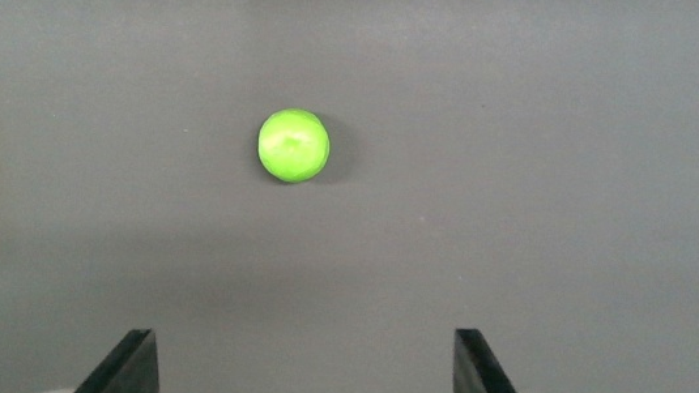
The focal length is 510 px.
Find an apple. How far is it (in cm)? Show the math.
Pixel: (294, 145)
Edges: (293, 109), (293, 183)
Size in the image = 183 - 109 = 74 px
Physical size ~ 7.8 cm
Distance = focal length * physical size / size in the image = 510 * 7.8 / 74 = 53.8 cm
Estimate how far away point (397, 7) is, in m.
0.563
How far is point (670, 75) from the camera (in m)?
0.570
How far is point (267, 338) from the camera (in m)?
0.626
